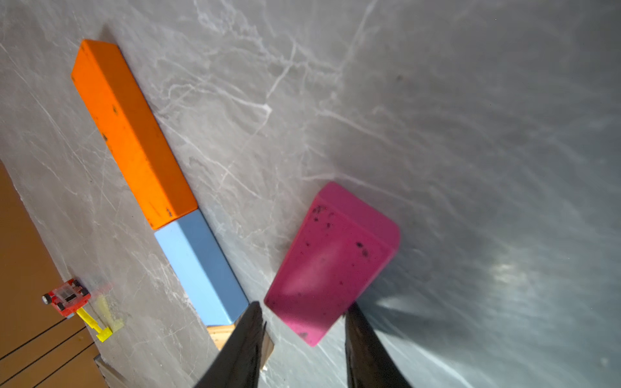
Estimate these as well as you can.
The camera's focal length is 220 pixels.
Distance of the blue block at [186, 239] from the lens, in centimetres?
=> Around 11.1 cm.
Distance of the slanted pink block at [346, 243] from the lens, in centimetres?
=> Around 6.9 cm.
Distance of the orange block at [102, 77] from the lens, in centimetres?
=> Around 10.2 cm.
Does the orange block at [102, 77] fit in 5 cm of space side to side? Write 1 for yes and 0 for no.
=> 1
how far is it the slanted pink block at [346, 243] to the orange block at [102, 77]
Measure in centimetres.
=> Approximately 13.1 cm.
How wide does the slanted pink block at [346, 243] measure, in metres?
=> roughly 0.028 m
